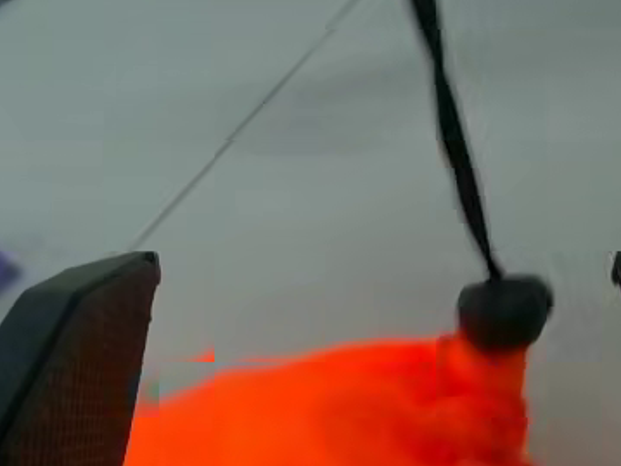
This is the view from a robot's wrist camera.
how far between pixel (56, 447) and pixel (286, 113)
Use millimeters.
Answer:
287 millimeters
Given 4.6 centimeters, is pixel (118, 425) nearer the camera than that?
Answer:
No
